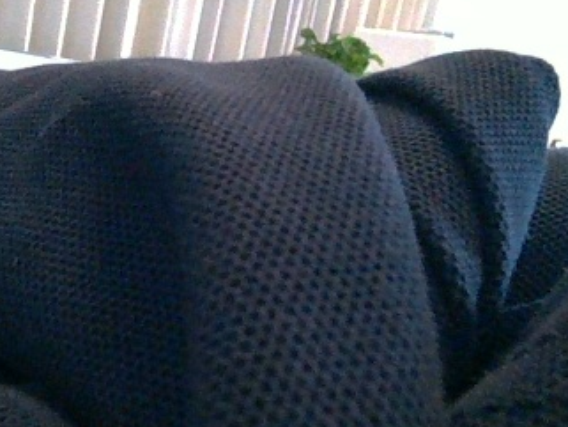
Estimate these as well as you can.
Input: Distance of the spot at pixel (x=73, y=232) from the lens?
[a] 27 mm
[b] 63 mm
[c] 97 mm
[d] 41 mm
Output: b
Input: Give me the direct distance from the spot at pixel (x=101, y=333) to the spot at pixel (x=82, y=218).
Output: 11 mm.
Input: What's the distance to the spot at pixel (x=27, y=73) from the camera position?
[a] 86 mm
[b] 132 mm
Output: a
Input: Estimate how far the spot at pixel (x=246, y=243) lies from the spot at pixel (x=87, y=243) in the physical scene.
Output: 15 mm.
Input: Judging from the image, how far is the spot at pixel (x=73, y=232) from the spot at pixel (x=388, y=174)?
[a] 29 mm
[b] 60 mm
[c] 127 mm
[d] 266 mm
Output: a
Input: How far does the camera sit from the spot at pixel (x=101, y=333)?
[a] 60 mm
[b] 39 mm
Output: a
